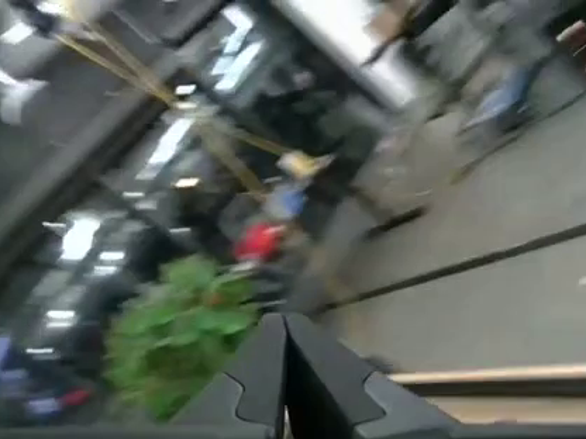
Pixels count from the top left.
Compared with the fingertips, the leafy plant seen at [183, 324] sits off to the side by 0.08 meters to the left.
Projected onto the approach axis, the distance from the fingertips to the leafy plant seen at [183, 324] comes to 0.36 meters.
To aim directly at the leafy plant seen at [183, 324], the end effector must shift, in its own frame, down.
